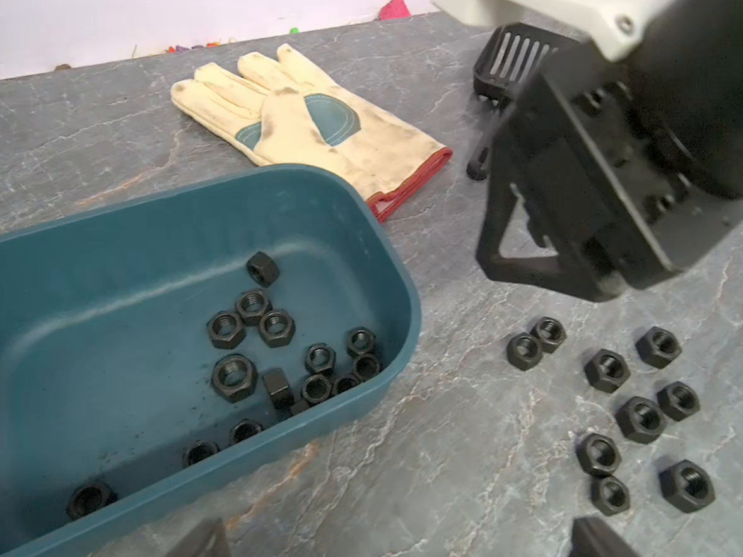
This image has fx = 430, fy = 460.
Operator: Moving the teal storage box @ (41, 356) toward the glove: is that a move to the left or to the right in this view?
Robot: Right.
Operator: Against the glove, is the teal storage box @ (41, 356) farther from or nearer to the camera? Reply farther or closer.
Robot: Closer.
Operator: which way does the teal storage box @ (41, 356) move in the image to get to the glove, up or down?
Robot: Up.
